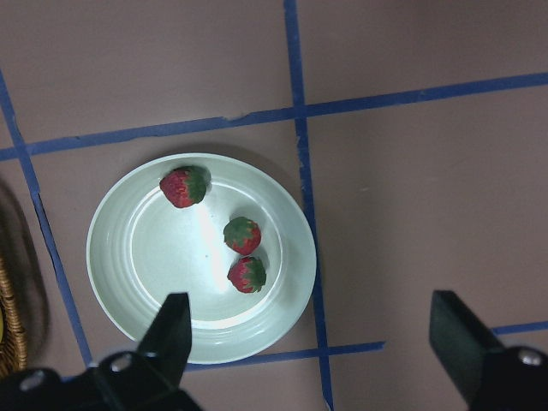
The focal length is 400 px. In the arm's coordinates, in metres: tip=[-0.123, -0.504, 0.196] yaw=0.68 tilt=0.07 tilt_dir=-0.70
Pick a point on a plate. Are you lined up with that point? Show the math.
Plate: at (154, 256)
Going straight down, the gripper lands at: (296, 187)
Gap right in the image ≈ -0.128 m
Gap up in the image ≈ -0.061 m
Image right, in the arm's axes = (cos(yaw), sin(yaw)) = (cos(0.68), sin(0.68)) = (0.778, 0.629)
Image up, in the arm's axes = (-sin(yaw), cos(yaw)) = (-0.629, 0.778)
Move = gap right * image right + gap up * image up = -0.128 * (0.778, 0.629) + (-0.061) * (-0.629, 0.778) = (-0.061, -0.128) m
New position = tip + move = (-0.123, -0.504) + (-0.061, -0.128) = (-0.184, -0.632) m
Distance to move = sqrt((-0.061)^2 + (-0.128)^2) = 0.142 m
Lined up (within 0.02 m)? 0.142 >= 0.02, so no
